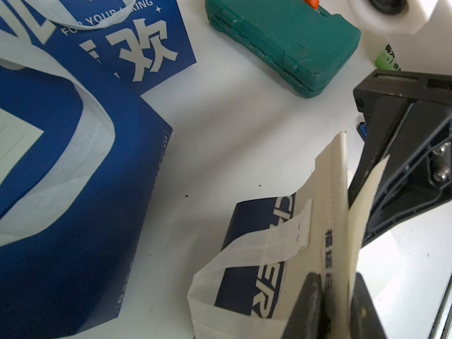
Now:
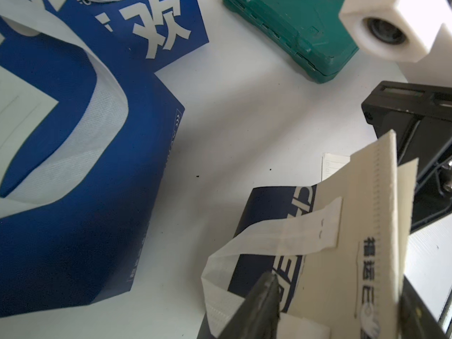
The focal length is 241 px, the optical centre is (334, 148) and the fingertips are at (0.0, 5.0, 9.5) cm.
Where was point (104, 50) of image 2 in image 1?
[90, 77]
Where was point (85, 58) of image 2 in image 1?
[71, 88]
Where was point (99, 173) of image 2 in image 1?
[86, 199]
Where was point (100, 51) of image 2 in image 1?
[86, 79]
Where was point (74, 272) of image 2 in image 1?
[59, 302]
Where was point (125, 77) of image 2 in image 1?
[111, 103]
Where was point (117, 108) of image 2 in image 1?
[103, 134]
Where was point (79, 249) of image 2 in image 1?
[65, 278]
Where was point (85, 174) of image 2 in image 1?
[71, 202]
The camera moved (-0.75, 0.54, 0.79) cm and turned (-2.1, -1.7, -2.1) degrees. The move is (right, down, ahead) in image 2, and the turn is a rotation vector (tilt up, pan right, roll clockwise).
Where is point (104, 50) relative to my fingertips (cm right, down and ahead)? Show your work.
Same point in image 1: (90, 77)
Lens distortion: small, but non-square pixels can throw off triangulation
Depth ~ 18.8 cm
Right of the camera ~ -18.1 cm
Down from the camera ~ -7.3 cm
From the fingertips = (right, down, depth) - fingertips = (-18.1, -7.3, 18.8) - (0.0, 5.0, 9.5) = (-18.1, -12.3, 9.3) cm
Between the fingers? no
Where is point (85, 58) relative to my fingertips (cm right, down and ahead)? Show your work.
Same point in image 1: (71, 88)
Lens distortion: small, but non-square pixels can throw off triangulation
Depth ~ 18.0 cm
Right of the camera ~ -18.7 cm
Down from the camera ~ -6.3 cm
From the fingertips = (right, down, depth) - fingertips = (-18.7, -6.3, 18.0) - (0.0, 5.0, 9.5) = (-18.7, -11.3, 8.5) cm
Between the fingers? no
